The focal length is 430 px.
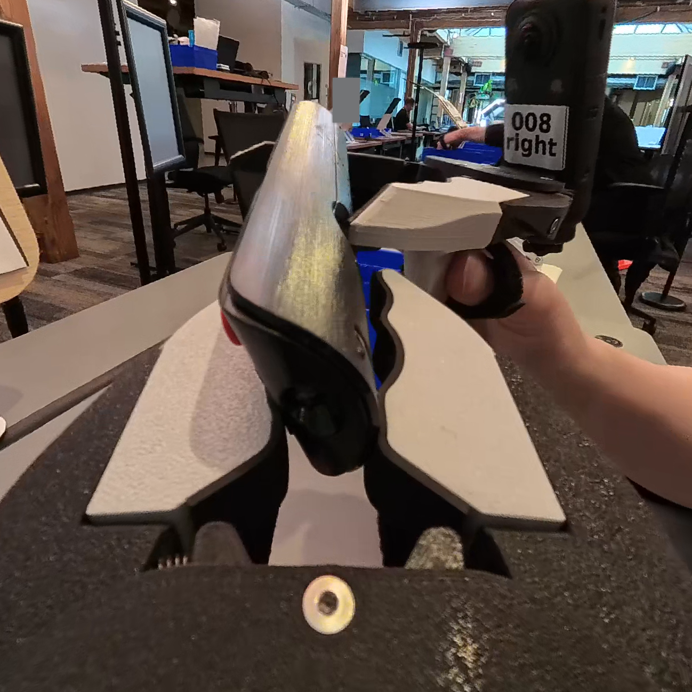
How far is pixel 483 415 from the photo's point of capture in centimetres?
8.2

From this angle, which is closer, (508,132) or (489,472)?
(489,472)

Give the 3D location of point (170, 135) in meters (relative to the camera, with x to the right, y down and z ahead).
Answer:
(-0.407, -0.492, 0.939)

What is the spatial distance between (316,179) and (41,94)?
3177mm

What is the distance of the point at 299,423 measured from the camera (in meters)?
0.078

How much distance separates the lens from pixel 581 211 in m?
0.225

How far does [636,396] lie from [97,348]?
53.8 centimetres

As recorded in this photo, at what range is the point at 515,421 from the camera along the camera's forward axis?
0.266 ft

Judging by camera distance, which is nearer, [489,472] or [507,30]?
[489,472]

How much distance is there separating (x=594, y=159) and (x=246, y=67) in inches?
129.06

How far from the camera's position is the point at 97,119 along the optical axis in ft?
14.785

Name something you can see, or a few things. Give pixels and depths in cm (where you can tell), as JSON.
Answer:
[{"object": "grey table", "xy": [71, 351], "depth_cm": 50.1}, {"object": "black remote", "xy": [298, 262], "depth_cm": 8.0}, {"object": "blue box", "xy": [378, 262]}]

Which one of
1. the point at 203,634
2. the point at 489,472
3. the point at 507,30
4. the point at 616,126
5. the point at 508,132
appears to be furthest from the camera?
the point at 616,126

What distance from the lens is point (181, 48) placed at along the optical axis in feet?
6.514

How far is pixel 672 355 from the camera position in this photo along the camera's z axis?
215.5cm

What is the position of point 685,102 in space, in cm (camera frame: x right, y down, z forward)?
(120.2, -87.0, 147.3)

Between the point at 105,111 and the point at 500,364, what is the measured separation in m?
5.940

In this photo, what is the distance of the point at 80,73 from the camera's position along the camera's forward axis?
4.199 meters
